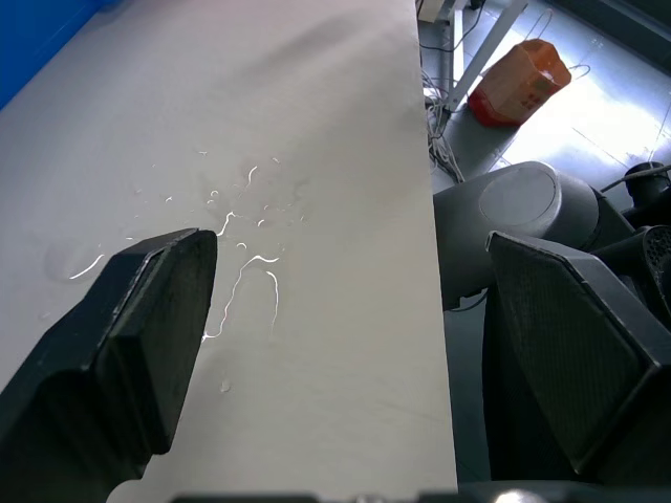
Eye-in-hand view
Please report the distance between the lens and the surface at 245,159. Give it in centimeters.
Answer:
21.1 cm
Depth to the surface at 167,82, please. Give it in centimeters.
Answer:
23.0 cm
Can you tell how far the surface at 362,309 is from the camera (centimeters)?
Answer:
17.7 cm
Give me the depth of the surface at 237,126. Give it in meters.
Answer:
0.223 m
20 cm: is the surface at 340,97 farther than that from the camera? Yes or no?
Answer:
yes
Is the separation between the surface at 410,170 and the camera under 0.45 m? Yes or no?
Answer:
yes
